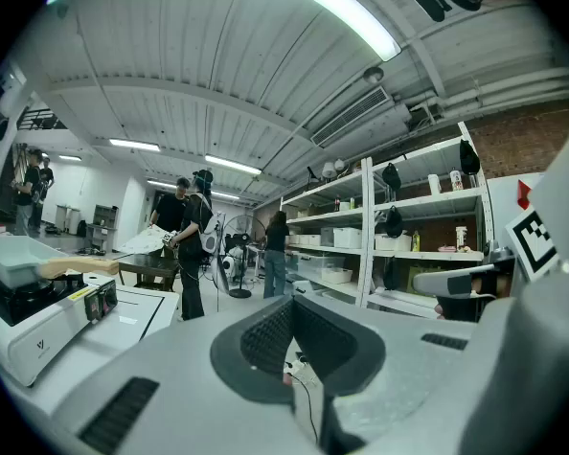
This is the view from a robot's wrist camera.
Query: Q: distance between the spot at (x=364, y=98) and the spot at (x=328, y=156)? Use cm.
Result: 156.0 cm.
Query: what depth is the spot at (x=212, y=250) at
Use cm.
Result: 123.2 cm.
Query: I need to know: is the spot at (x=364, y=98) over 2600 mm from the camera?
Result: No.
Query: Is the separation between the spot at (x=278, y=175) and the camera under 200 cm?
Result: No.
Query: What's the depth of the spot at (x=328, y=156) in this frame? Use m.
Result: 2.721 m.
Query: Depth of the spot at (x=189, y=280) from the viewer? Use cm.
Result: 114.5 cm.
